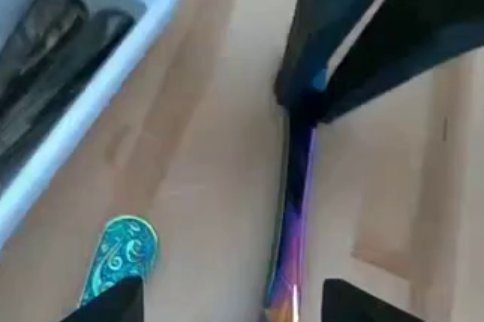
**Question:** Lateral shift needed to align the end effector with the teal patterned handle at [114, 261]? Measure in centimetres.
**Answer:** left by 3.6

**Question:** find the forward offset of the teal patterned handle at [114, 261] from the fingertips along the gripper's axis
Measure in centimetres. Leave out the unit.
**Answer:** 4.4

